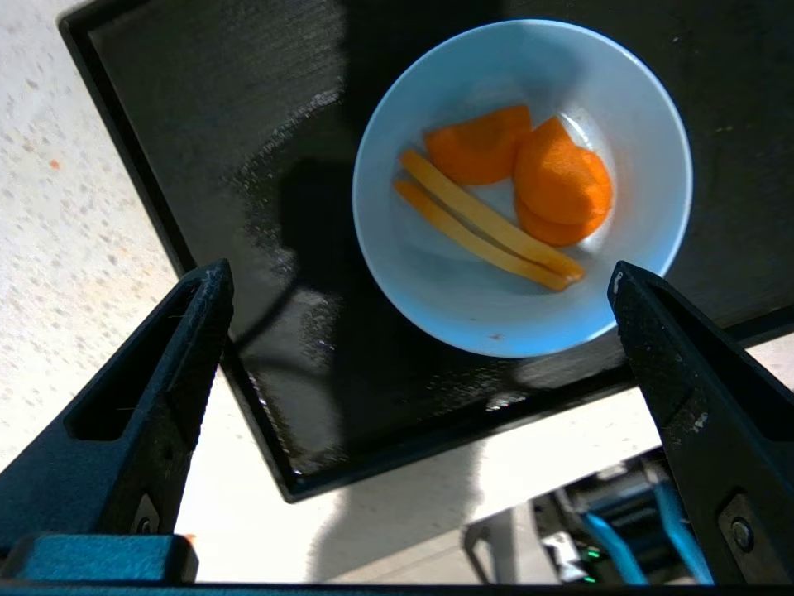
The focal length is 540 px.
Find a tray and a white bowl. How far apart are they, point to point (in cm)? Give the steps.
Tray: pixel (239, 85), depth ≈ 25.7 cm
White bowl: pixel (544, 64), depth ≈ 21.6 cm
Offset across the image ≈ 13.4 cm
Depth offset = 25.7 - 21.6 = 4.1 cm
Straight-line distance = √(offset across the image² + depth offset²) = √(13.4² + 4.1²) = 14.0 cm
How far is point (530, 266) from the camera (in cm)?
23.6
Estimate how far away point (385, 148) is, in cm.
23.1
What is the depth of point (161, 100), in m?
0.26
